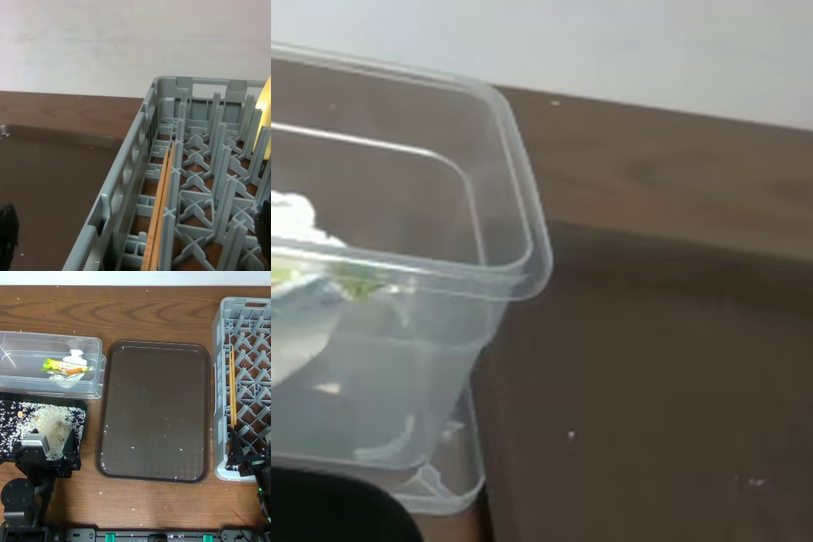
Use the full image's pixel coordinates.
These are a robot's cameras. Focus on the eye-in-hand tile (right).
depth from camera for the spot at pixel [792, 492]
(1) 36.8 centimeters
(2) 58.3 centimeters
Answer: 1
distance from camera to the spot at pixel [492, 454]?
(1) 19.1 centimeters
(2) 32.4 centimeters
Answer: 2
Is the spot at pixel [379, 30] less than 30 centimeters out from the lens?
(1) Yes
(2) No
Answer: 2
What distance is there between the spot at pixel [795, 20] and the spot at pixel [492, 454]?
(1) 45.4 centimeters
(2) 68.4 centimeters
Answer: 1
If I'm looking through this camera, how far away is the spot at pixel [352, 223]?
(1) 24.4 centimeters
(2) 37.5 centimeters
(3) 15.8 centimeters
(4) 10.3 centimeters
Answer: 2
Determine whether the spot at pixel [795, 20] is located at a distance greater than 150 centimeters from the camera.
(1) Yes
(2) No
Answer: 2
